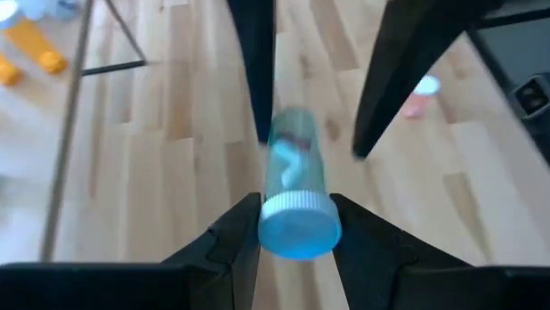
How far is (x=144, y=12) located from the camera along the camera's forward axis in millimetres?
529

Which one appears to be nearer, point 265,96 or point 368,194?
point 265,96

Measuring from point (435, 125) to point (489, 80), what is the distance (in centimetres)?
12.1

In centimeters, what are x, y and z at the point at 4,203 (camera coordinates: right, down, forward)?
(-20.9, 3.8, 21.9)

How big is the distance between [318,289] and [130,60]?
0.45 m

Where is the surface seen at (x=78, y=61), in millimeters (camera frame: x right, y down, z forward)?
(-198, -94, 287)

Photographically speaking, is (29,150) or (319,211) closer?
(319,211)

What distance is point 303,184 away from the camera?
0.09 m

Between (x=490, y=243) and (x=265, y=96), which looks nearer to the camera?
(x=265, y=96)

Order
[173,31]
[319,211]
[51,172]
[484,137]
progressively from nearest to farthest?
[319,211], [51,172], [484,137], [173,31]

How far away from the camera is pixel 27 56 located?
0.29m

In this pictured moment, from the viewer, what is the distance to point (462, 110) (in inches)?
15.97

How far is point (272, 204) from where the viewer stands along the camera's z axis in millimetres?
87

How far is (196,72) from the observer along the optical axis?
1.508 feet

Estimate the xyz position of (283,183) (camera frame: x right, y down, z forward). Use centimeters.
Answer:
(0.3, 0.9, 9.5)

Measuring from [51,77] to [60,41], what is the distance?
1.93 inches

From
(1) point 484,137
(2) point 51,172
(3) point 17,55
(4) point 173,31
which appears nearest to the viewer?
(2) point 51,172

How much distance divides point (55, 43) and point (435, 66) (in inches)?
19.53

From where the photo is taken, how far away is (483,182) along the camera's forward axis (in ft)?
1.18

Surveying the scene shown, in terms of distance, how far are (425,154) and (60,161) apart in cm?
40.3

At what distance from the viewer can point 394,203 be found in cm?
35.2

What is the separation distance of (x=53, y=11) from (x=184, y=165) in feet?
0.72

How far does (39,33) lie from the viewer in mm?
253
